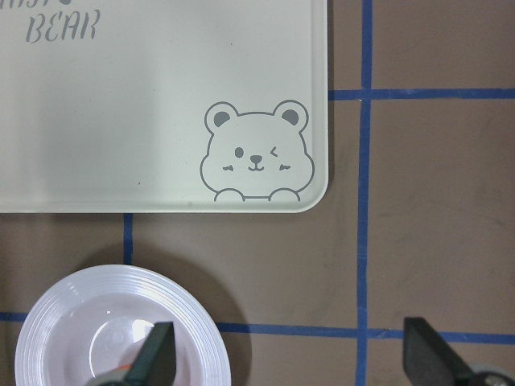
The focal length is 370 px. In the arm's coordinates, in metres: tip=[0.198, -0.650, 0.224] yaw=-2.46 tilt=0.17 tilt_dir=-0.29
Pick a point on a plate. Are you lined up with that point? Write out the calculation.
Plate: pixel (86, 329)
Going straight down, the gripper lands at: (293, 255)
Error right in the image ≈ -0.215 m
Error up in the image ≈ -0.074 m
Image right, in the arm's axes = (cos(yaw), sin(yaw)) = (cos(-2.46), sin(-2.46)) = (-0.777, -0.630)
Image up, in the arm's axes = (-sin(yaw), cos(yaw)) = (0.630, -0.777)
Move = error right · image right + error up · image up = -0.215 · (-0.777, -0.630) + (-0.074) · (0.630, -0.777) = (0.120, 0.193) m
Target = tip + move = (0.198, -0.650) + (0.120, 0.193) = (0.318, -0.457) m
Length of the move = √(0.120² + 0.193²) = 0.227 m
Lined up (within 0.02 m)? 0.227 ≥ 0.02, so no
